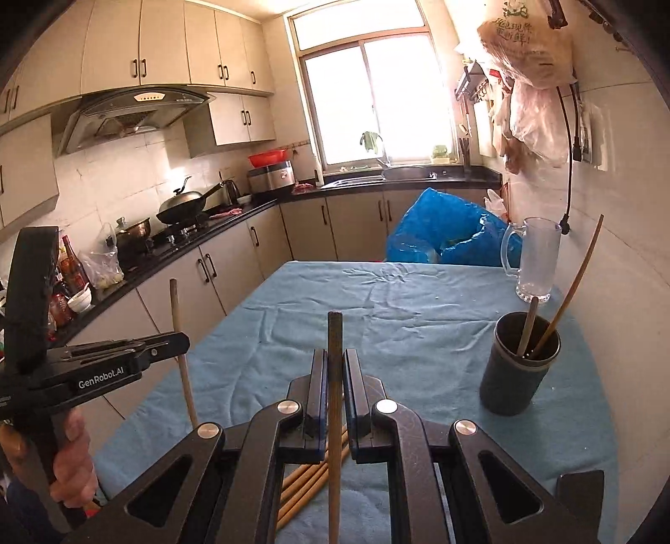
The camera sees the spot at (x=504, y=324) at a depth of 236 millimetres.
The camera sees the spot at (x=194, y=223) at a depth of 1285 millimetres.
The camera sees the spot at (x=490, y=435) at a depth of 211 millimetres.
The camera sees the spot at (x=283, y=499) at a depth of 193 millimetres.
